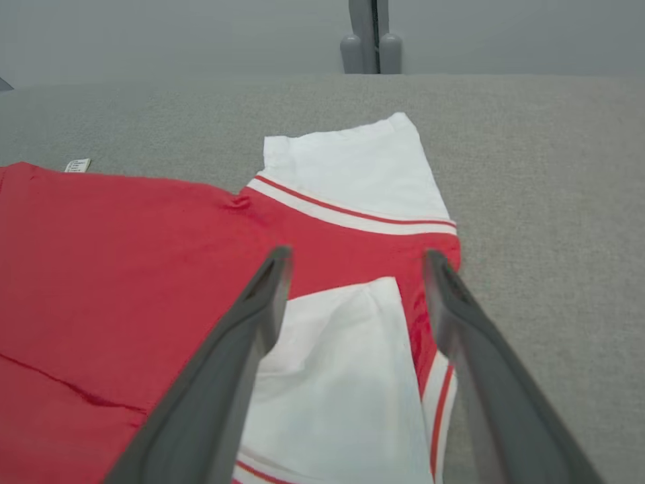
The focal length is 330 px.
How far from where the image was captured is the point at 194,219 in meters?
0.27

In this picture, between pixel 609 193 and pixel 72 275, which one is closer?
pixel 609 193

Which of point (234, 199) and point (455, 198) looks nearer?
point (455, 198)

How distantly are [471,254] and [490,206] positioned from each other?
43 millimetres

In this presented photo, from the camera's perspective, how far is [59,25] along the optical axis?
0.68 meters

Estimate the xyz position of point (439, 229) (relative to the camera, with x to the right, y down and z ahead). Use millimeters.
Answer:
(80, -9, 220)

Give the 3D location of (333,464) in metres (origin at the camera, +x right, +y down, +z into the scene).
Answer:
(0.006, 0.120, 0.176)

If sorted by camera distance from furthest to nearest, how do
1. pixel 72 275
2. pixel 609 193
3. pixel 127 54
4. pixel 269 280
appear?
1. pixel 127 54
2. pixel 72 275
3. pixel 609 193
4. pixel 269 280

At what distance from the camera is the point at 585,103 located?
26.1 centimetres

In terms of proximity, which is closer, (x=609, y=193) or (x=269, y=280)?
(x=269, y=280)

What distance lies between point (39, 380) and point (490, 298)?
1.013 feet

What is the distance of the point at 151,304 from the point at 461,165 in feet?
0.83

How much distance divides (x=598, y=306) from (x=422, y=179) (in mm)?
143

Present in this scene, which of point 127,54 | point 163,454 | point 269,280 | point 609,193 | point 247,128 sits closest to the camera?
point 163,454

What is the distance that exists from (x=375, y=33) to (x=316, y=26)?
10.2 cm

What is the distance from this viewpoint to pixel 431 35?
0.52 metres

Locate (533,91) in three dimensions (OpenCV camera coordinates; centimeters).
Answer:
(19.6, -14.1, 28.1)

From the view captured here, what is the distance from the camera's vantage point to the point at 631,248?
192 millimetres

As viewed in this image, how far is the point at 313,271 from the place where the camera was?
0.744ft

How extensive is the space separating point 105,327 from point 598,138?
0.40 meters

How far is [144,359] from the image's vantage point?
0.23 meters

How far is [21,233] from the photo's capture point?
12.15 inches

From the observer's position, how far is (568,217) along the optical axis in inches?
8.28
